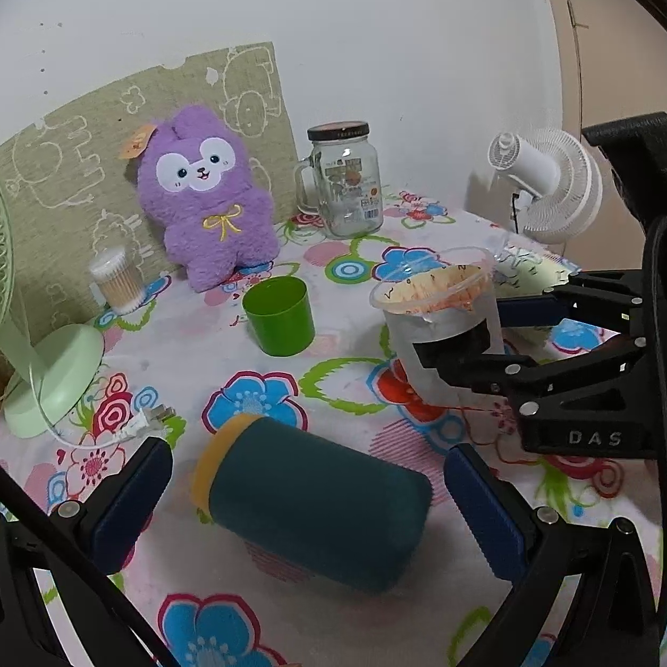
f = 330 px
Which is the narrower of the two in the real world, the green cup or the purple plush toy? The green cup.
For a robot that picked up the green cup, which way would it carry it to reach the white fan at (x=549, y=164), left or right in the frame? Right.
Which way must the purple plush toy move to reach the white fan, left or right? Right.
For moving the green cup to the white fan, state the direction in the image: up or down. Up.
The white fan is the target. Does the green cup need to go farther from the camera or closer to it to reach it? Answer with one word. Farther.
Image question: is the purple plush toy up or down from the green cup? Up.
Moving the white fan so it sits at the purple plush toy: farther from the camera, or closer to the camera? Closer.
